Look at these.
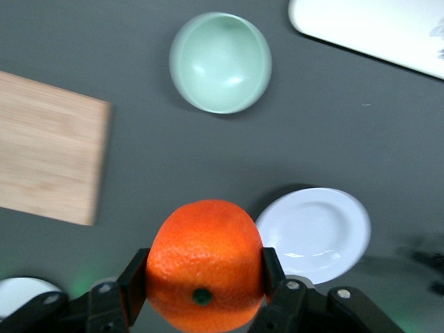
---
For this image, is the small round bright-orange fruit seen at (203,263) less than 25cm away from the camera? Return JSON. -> {"result": true}
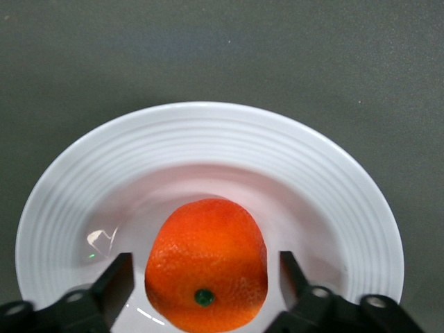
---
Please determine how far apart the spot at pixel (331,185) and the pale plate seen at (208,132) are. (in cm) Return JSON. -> {"result_cm": 6.8}
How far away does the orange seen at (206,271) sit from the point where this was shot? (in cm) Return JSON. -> {"result_cm": 12.2}
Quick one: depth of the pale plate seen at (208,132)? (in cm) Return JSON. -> {"result_cm": 12.9}
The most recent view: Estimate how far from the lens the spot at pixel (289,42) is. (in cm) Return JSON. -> {"result_cm": 14.4}
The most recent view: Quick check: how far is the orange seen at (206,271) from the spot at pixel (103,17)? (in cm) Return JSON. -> {"result_cm": 14.1}
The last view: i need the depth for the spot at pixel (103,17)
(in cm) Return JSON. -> {"result_cm": 14.3}
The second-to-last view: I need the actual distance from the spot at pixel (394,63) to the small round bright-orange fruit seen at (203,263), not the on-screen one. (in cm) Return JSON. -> {"result_cm": 48.2}
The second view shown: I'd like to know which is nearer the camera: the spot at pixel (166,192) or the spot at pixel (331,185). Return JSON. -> {"result": "spot at pixel (331,185)"}
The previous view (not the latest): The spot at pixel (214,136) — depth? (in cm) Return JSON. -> {"result_cm": 47.3}
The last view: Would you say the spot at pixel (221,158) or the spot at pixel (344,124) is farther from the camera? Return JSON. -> {"result": "spot at pixel (344,124)"}
